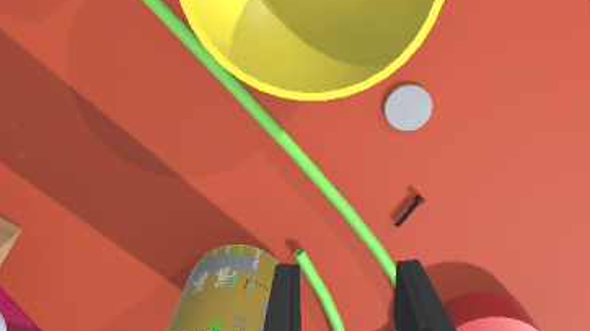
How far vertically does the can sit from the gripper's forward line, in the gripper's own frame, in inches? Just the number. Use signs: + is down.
2.2
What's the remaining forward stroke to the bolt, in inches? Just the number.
4.0
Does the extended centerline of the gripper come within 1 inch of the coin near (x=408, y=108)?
Nope
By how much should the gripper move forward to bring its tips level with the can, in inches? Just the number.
1.9
